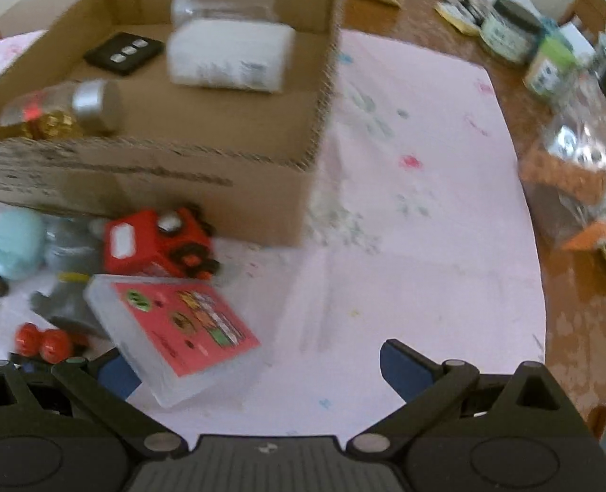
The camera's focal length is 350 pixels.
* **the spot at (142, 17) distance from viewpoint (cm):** 29
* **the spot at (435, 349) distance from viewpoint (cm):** 20
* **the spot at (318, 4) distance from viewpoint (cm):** 28
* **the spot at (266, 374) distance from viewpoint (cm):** 18
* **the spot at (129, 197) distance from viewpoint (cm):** 17
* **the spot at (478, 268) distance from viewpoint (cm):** 22
